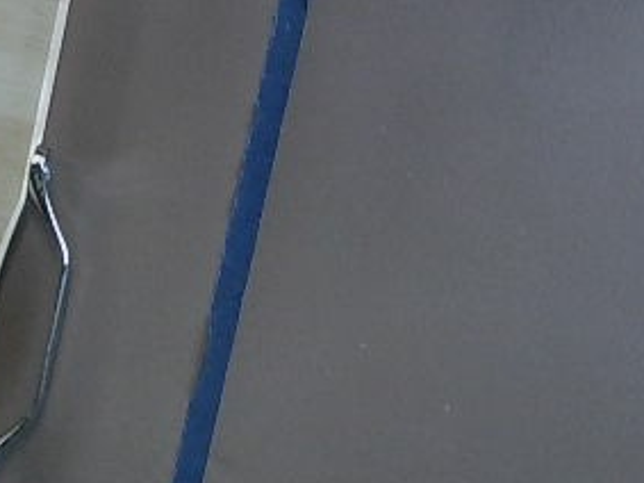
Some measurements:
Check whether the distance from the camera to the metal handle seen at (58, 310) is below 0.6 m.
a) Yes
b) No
a

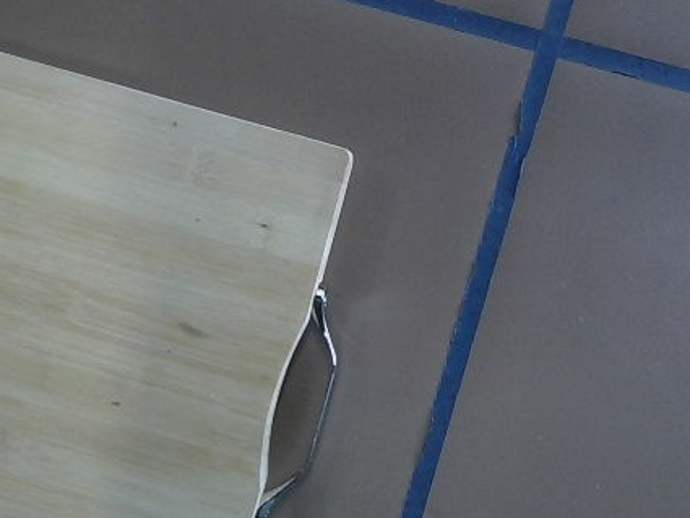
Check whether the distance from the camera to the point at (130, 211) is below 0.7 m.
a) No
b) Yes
b

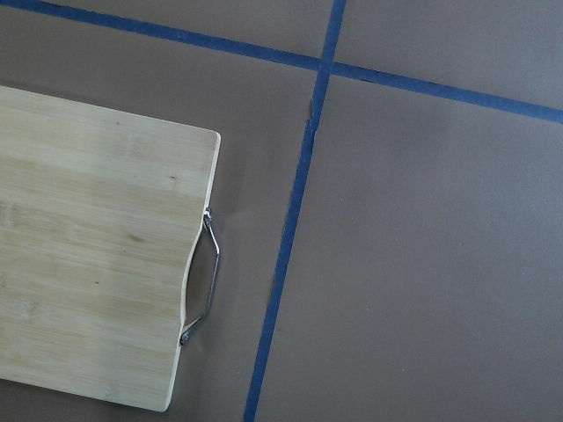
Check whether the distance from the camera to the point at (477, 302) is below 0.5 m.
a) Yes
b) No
a

